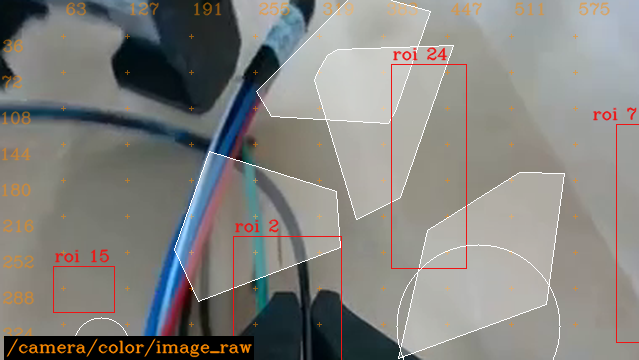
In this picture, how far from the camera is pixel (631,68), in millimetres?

193

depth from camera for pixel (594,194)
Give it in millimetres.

156

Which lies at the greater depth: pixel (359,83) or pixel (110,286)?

pixel (359,83)

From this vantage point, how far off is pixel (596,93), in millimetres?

185

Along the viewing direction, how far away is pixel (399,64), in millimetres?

194

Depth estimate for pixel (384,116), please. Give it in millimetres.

177

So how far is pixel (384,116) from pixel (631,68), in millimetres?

83

